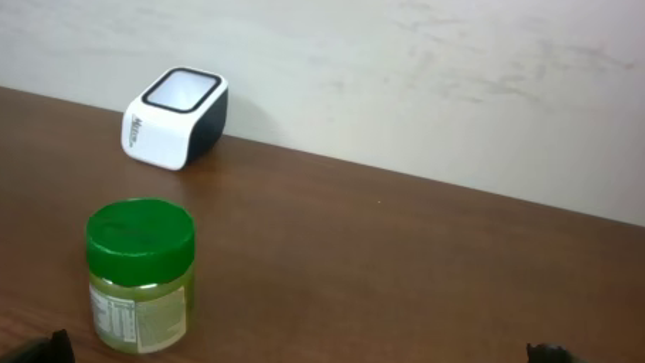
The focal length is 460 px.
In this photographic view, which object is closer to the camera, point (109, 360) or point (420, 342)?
point (109, 360)

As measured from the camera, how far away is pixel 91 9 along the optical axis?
60.4cm

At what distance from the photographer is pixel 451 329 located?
14.45 inches

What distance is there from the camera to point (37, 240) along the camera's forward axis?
37.3 cm

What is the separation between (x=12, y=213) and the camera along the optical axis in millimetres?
399

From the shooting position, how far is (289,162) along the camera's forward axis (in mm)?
598

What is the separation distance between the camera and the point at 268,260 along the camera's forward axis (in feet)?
1.334

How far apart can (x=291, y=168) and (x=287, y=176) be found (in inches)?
1.01

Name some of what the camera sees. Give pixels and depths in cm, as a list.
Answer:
- back wall [408,30]: 54.6 cm

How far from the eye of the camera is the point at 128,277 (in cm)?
25.7

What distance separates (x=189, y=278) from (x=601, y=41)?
1.613 ft

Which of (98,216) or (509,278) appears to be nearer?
(98,216)

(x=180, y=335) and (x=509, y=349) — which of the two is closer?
(x=180, y=335)

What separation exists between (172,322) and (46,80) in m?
0.546

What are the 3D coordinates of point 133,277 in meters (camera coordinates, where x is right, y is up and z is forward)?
(-0.110, -0.056, 0.258)

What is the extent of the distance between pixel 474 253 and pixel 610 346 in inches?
5.41

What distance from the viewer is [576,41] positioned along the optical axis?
0.520 meters

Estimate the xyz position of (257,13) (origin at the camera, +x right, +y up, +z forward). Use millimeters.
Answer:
(-82, 206, 569)
